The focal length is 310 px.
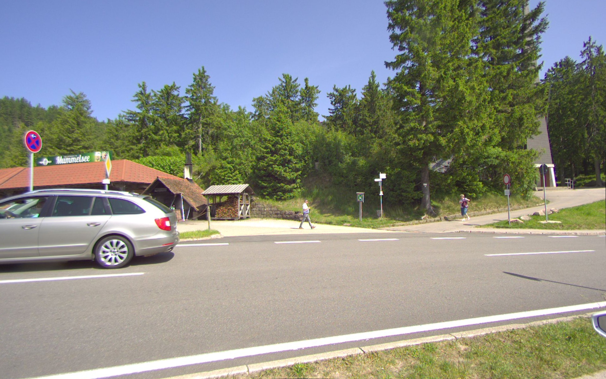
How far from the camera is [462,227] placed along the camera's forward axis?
1578cm

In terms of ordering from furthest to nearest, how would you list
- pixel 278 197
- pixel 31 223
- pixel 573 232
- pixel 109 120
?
pixel 109 120, pixel 278 197, pixel 573 232, pixel 31 223

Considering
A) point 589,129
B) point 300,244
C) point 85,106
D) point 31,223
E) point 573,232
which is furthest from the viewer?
point 85,106

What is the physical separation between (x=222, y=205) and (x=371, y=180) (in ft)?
40.5

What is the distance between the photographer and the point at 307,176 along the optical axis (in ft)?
94.8

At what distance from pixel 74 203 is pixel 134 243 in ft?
4.76

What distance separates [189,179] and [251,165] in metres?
6.17

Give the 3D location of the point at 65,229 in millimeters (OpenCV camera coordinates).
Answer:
(-4399, 667, 5693)

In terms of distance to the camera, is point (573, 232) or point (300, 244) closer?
point (300, 244)

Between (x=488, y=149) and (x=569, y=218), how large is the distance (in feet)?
20.6

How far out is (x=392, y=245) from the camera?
357 inches

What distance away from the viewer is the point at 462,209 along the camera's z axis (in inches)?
816

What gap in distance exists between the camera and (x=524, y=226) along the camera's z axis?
1630 centimetres

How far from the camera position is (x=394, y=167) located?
26874 mm

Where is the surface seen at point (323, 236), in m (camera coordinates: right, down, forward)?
(0.67, 1.53, 11.19)

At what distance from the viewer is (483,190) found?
25.1 meters

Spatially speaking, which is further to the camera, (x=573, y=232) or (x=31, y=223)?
(x=573, y=232)

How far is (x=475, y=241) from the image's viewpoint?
1001 centimetres

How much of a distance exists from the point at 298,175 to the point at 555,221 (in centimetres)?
1905

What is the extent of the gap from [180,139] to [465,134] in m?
55.4

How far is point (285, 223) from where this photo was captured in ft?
70.6

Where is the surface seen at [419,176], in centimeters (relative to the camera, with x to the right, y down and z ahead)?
(826, -110, 2242)
